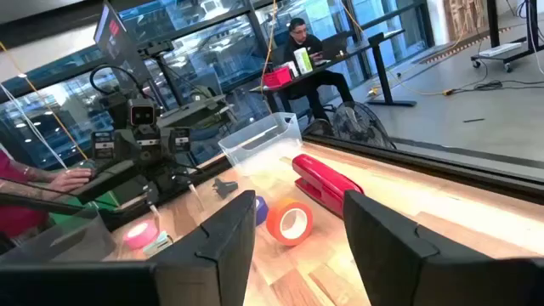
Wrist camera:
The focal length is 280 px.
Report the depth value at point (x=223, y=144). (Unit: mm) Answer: Approximately 783 millimeters
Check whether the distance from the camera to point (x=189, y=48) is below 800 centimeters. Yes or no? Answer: Yes
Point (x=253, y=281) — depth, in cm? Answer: Approximately 34.6 centimeters
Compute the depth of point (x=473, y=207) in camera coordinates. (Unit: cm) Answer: Approximately 31.7 centimeters
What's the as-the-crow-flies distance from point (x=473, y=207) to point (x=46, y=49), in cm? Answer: Approximately 432.9 centimeters
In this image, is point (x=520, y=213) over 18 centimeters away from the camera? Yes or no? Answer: Yes
